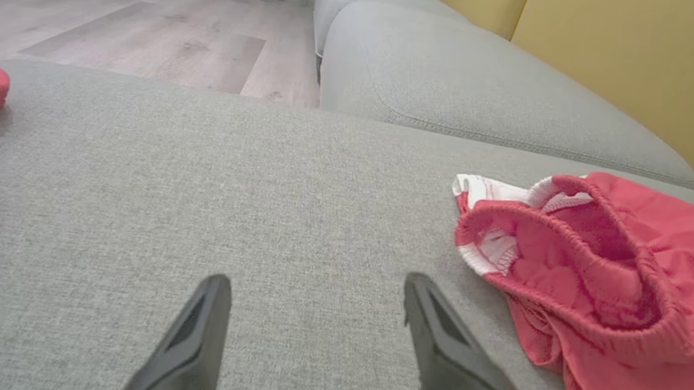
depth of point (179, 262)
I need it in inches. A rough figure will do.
8 inches

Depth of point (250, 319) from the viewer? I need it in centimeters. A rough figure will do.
17 centimeters

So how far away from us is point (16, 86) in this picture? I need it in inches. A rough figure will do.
13 inches

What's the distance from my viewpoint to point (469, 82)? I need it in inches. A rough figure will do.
29 inches

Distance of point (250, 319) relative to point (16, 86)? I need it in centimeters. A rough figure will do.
29 centimeters

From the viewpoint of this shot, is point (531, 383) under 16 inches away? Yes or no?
yes

